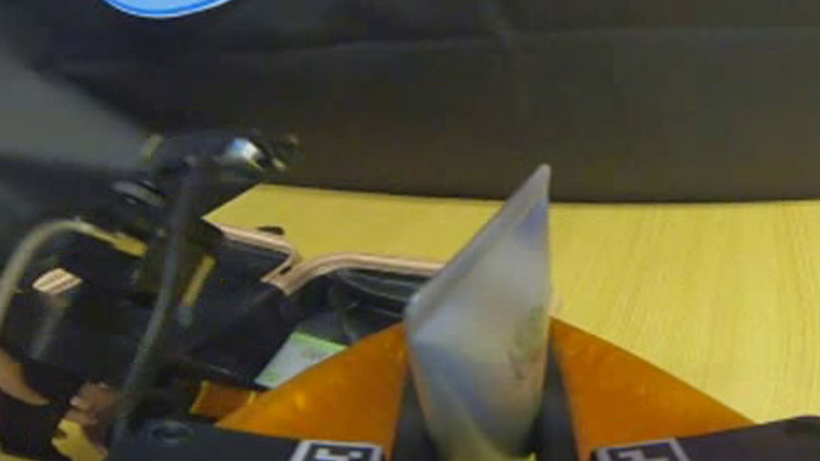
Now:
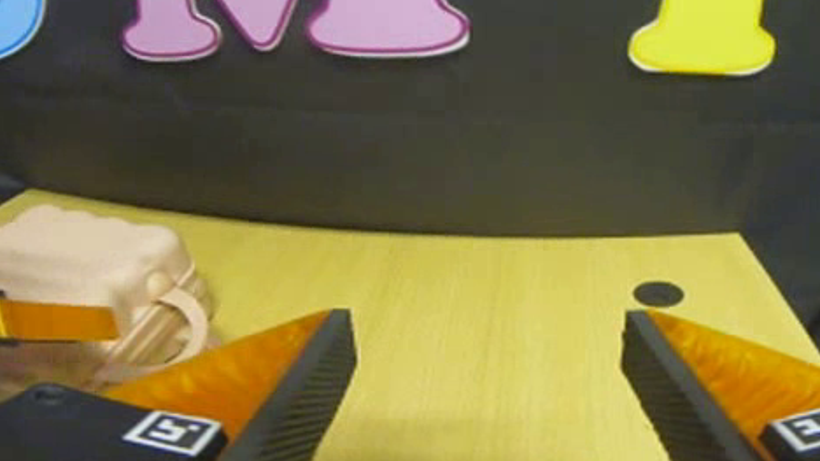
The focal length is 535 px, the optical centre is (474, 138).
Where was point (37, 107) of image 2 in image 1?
[274, 67]
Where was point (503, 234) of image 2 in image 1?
out of view
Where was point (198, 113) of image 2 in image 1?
[533, 44]
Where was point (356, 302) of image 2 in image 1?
[765, 290]
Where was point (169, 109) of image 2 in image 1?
[487, 43]
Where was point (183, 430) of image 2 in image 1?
on the gripper
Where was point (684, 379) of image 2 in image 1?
on the gripper
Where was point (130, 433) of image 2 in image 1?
on the gripper
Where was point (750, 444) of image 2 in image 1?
on the gripper
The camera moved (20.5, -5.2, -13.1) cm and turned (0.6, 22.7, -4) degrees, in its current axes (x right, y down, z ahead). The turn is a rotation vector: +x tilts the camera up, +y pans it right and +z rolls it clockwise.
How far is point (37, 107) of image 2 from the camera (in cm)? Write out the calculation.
Same point in image 1: (274, 67)
Lens distortion: too large to triangulate
Estimated depth ≈ 53.1 cm
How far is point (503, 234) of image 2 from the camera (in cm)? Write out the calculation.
Same point in image 1: out of view, so can't triangulate
Estimated depth ≈ 65.0 cm
